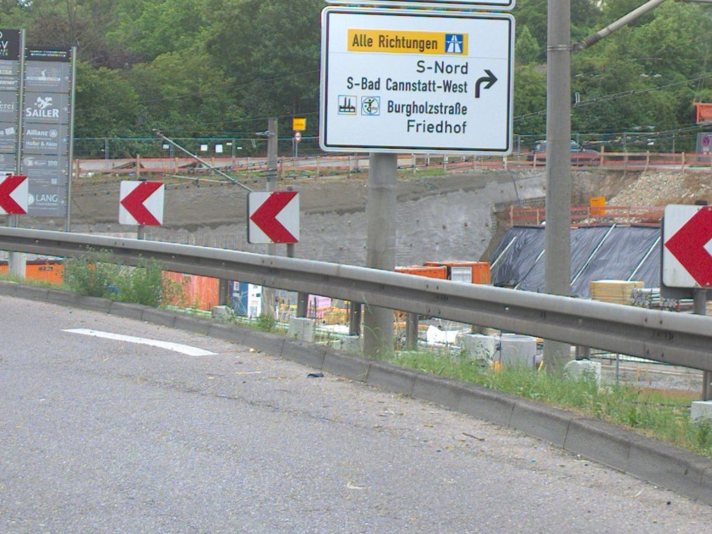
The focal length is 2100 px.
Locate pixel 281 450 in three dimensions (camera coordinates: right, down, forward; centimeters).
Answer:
(-42, 104, 1201)

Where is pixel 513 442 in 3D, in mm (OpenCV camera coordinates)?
(918, 1017, 12247)

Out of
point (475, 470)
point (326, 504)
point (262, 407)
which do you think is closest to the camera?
point (326, 504)

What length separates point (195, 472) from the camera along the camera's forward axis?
36.2 feet

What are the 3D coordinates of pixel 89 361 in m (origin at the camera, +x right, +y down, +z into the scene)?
(-2.23, 0.78, 17.62)

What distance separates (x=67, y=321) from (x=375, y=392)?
7304mm

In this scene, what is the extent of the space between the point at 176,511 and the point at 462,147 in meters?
9.20

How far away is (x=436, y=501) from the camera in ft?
32.8

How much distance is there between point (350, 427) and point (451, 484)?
8.39 ft

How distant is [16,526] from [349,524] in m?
1.49

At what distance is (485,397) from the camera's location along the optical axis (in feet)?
44.7

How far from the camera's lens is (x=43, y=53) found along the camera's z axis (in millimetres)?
28538

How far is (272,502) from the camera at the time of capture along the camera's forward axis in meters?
10.1

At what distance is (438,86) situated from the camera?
1855 centimetres

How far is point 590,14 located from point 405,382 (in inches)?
192

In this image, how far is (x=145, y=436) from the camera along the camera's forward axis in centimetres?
1268

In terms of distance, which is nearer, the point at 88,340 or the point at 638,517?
the point at 638,517

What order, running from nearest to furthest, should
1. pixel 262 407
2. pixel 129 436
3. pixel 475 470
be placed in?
pixel 475 470 < pixel 129 436 < pixel 262 407

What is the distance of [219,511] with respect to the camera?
9.75 meters

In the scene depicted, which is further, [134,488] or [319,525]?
[134,488]

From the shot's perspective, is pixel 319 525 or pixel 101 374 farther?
pixel 101 374

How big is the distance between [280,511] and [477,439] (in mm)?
2847

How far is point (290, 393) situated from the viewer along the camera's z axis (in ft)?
49.7
